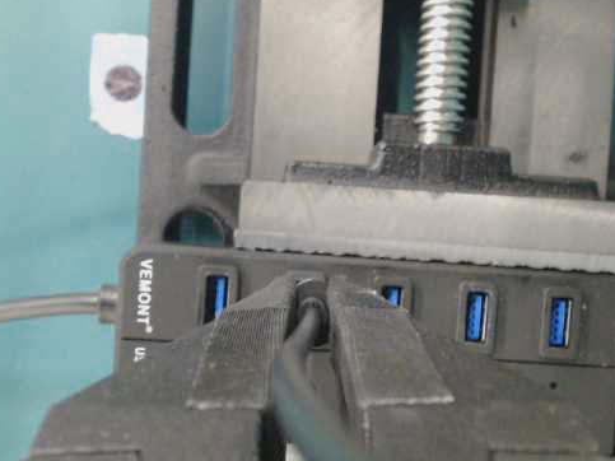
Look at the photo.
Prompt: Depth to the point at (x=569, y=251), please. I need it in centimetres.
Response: It's roughly 20.1 centimetres from the lens.

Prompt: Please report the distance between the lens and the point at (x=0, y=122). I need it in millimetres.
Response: Its depth is about 248 millimetres.

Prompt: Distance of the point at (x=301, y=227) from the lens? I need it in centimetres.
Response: It's about 19.8 centimetres away.

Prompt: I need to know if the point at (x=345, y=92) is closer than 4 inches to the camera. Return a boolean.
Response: False

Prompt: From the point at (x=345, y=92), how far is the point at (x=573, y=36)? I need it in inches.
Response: About 2.5 inches.

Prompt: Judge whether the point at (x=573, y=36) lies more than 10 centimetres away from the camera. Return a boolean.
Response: True

